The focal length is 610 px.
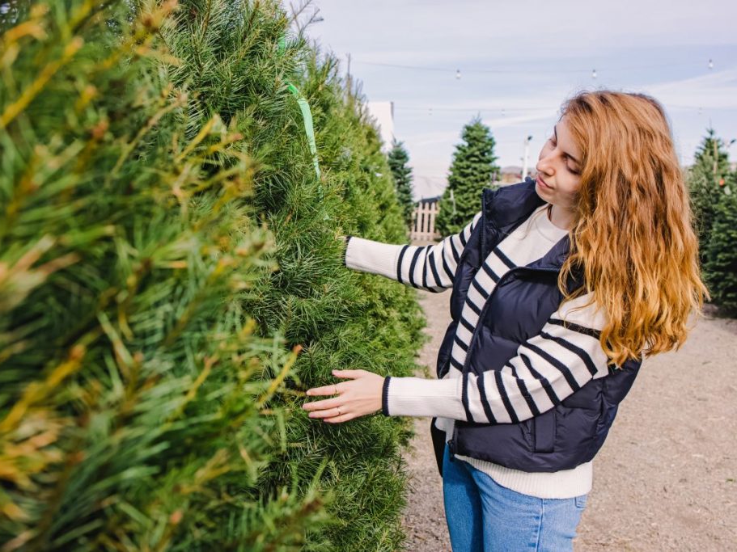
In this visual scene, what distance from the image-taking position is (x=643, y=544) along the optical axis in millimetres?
4160

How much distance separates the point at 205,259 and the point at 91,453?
296 millimetres

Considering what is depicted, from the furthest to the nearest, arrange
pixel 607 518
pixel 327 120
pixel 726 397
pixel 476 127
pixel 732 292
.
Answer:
pixel 476 127 > pixel 732 292 > pixel 726 397 > pixel 607 518 > pixel 327 120

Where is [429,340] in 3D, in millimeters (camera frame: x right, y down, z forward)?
(640, 683, 6409)

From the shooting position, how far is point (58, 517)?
2.14ft

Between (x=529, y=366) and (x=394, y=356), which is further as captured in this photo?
(x=394, y=356)

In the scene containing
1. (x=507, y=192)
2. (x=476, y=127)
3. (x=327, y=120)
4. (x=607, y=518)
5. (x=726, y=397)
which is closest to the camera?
(x=507, y=192)

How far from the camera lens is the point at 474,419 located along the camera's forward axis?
70.5 inches

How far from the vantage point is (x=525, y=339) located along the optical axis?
1829 millimetres

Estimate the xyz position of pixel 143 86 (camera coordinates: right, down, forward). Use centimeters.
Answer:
(-31, -26, 83)

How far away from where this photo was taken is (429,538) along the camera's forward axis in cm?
398

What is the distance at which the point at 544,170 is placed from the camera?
71.6 inches

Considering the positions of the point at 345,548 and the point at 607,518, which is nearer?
the point at 345,548

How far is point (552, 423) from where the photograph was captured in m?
1.80

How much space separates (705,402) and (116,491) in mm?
7435

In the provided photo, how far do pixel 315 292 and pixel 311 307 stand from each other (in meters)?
0.07

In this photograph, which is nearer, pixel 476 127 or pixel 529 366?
pixel 529 366

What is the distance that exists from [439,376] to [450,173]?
19.1 m

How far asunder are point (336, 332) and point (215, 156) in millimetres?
721

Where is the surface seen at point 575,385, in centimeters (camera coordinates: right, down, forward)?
(59, 31, 174)

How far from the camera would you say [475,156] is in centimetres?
1930

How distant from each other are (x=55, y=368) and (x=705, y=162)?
1667 cm

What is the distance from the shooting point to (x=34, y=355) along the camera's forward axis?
63 centimetres
